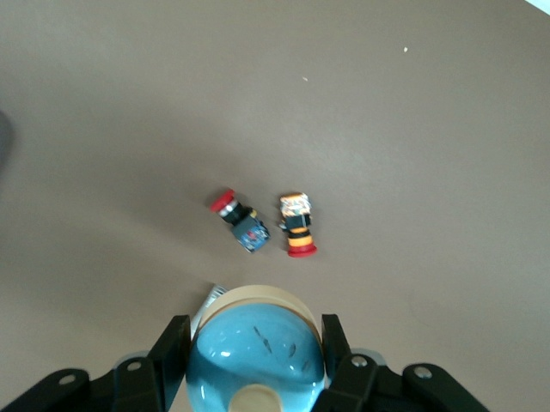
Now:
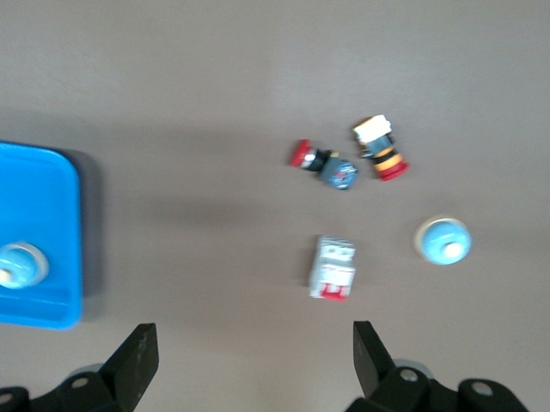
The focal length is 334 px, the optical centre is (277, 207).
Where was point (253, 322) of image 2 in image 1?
[116, 349]
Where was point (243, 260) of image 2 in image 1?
[129, 282]
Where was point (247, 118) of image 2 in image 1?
[185, 148]
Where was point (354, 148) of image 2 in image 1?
[275, 215]
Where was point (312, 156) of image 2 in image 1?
[231, 208]
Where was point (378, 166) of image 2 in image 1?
[290, 241]
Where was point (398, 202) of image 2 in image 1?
[298, 280]
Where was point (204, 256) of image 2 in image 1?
[89, 264]
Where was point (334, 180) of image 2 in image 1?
[244, 239]
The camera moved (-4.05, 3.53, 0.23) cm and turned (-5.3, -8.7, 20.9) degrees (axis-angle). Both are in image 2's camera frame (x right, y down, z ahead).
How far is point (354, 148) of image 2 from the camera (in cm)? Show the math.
In image 1: (275, 215)
Lens distortion: small
Without the rotation = (275, 215) rotated by (5.3, 8.7, -20.9) degrees = (322, 176)
Shift in x = 322 − 354 = -32 px
Pixels from centre = 322 − 277 = 45 px
Depth = (focal length × move right − pixels from centre × move ahead) / shift = (334 × (-4.05) − 45 × 0.23) / (-32) = (-1352.7 − 10.35) / (-32) = -1363.05 / (-32) = 42.6 cm
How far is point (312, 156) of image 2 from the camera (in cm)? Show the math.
In image 1: (231, 208)
Lens distortion: small
Without the rotation = (231, 208) rotated by (5.3, 8.7, -20.9) degrees = (279, 185)
Shift in x = 279 − 312 = -33 px
Pixels from centre = 279 − 277 = 2 px
Depth = (focal length × move right − pixels from centre × move ahead) / shift = (334 × (-4.05) − 2 × 0.23) / (-33) = (-1352.7 − 0.46) / (-33) = -1353.16 / (-33) = 41.0 cm
